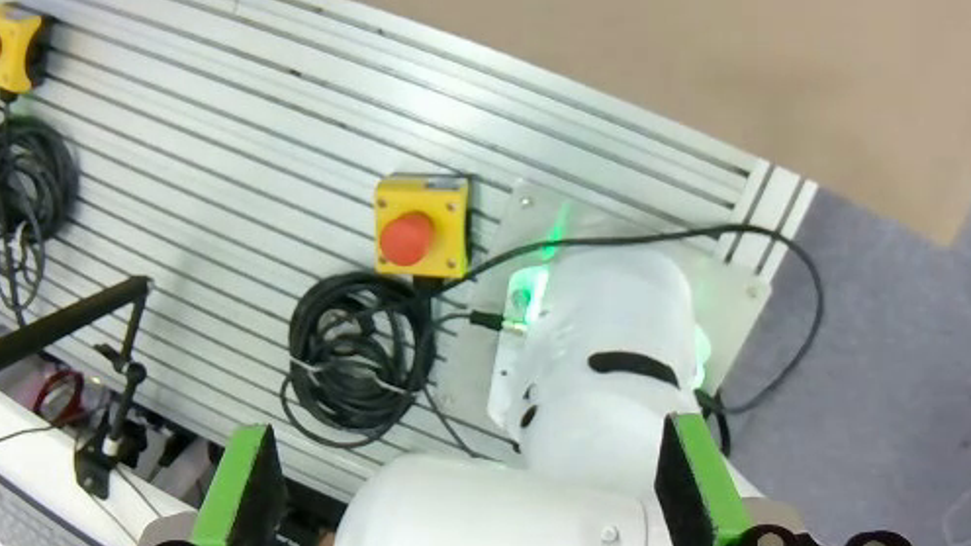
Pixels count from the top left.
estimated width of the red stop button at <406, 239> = 38 millimetres
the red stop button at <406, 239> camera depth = 535 millimetres
